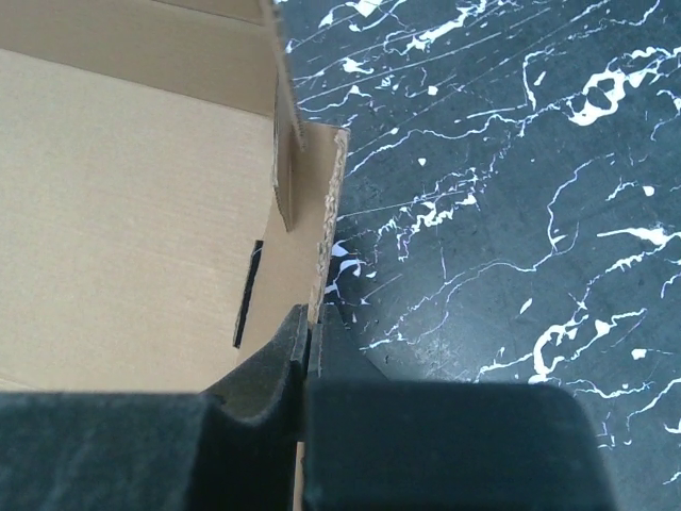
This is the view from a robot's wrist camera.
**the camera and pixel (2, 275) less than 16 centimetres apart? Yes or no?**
No

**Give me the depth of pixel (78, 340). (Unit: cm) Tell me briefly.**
The camera is separated from pixel (78, 340) by 23.0 centimetres.

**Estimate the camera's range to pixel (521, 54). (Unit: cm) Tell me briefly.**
The camera sees pixel (521, 54) at a depth of 28.8 centimetres.

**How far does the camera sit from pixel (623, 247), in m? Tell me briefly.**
Seen from the camera, pixel (623, 247) lies at a depth of 0.250 metres.

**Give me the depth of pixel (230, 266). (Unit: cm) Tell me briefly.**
Pixel (230, 266) has a depth from the camera of 23.0 centimetres.

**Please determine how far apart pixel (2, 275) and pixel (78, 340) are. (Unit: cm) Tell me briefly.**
As the crow flies, pixel (2, 275) to pixel (78, 340) is 5.6 centimetres.

